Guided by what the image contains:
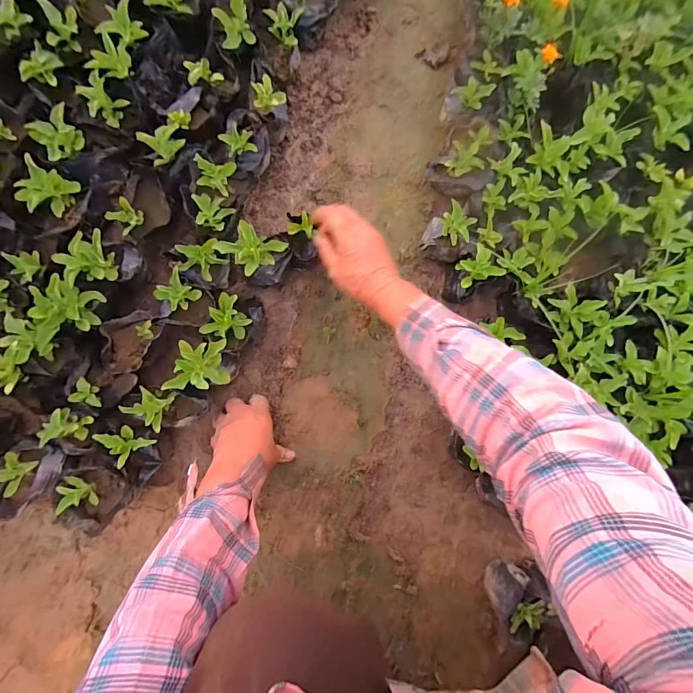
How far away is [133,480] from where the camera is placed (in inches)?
17.97

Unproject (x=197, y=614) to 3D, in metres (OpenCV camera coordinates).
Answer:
(-0.117, 0.211, 0.279)

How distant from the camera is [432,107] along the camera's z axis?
59.7 centimetres

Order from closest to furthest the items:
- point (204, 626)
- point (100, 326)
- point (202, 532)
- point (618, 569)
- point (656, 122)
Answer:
point (618, 569) < point (204, 626) < point (202, 532) < point (100, 326) < point (656, 122)

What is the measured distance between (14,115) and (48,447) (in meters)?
0.42

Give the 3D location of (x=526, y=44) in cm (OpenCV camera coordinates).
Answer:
(27.6, -46.2, 54.4)

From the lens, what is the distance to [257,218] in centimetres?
55.3

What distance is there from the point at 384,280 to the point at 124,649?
1.279ft

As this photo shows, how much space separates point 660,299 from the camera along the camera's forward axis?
54.7 centimetres

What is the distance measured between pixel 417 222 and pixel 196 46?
0.41 meters

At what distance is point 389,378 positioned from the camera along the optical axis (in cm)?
55.6

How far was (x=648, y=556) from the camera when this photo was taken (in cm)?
18.2

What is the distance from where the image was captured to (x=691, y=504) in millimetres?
538

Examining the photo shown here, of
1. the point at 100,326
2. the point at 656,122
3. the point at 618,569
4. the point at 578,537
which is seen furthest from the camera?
the point at 656,122

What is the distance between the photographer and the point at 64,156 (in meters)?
0.44

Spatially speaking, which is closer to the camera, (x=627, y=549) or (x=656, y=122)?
(x=627, y=549)

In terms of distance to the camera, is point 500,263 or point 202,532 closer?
point 202,532

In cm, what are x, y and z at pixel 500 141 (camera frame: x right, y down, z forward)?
(23.3, -31.0, 53.8)

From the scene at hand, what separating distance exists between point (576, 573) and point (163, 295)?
48.4 cm

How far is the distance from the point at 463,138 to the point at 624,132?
238 mm

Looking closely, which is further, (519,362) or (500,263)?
(500,263)

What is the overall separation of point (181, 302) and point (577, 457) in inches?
17.81

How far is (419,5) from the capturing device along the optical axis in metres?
0.61
